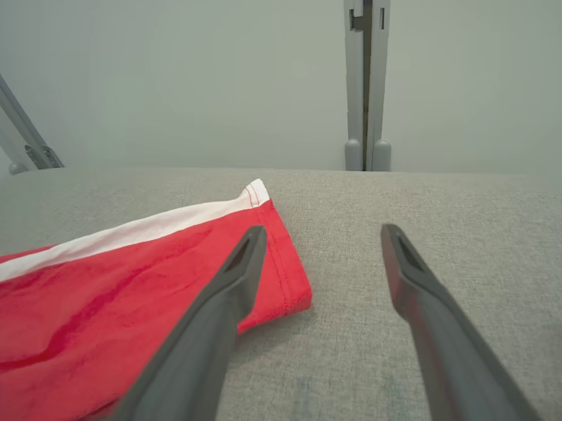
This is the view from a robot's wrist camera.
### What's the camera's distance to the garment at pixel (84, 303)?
0.212 m

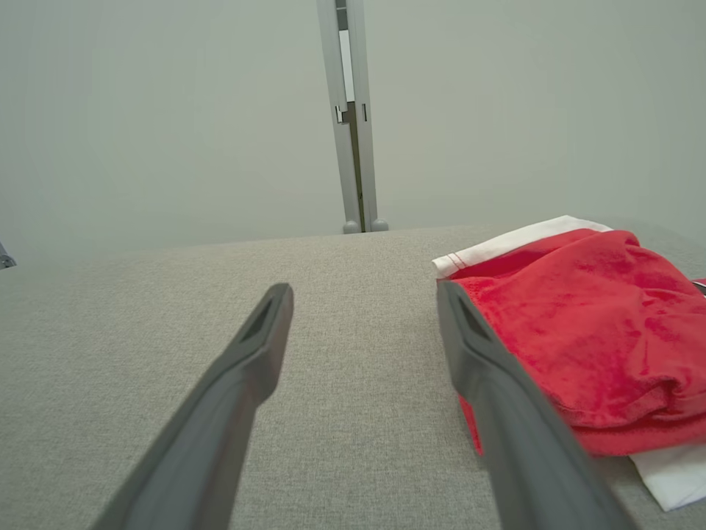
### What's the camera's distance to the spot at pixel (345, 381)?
0.268 m

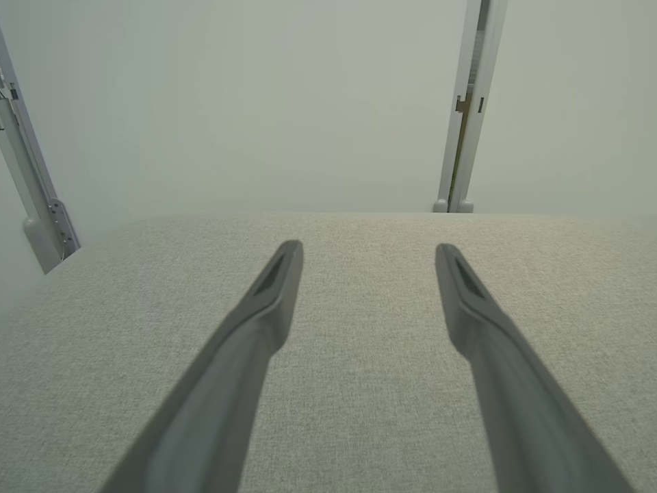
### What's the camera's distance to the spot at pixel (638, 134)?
0.762 m

